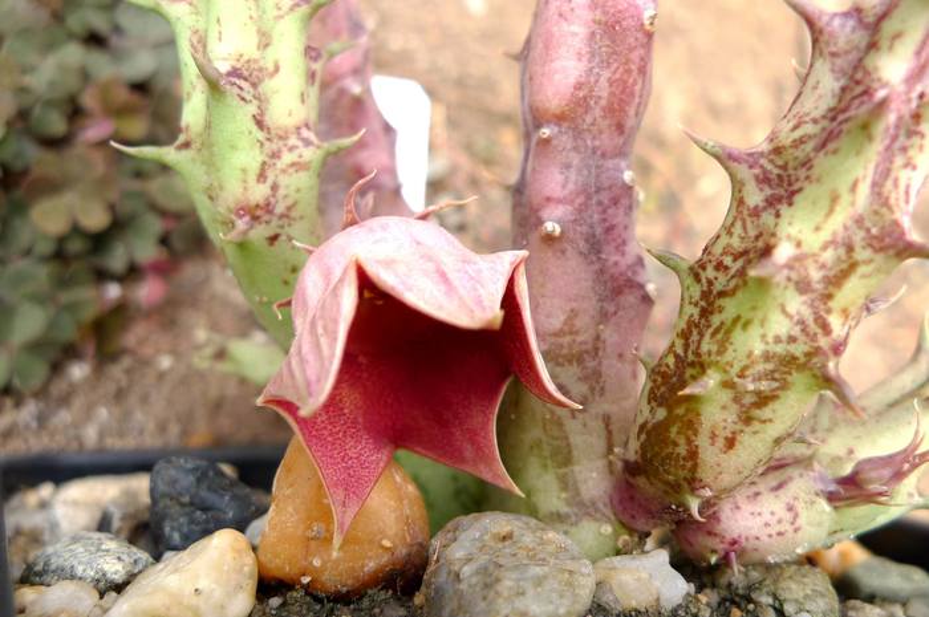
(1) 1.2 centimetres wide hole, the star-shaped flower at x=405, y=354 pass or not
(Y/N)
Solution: N
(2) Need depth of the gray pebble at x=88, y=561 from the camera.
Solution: 16.1 centimetres
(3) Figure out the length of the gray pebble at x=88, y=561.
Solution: 1.3 centimetres
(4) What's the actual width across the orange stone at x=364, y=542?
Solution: 1.6 centimetres
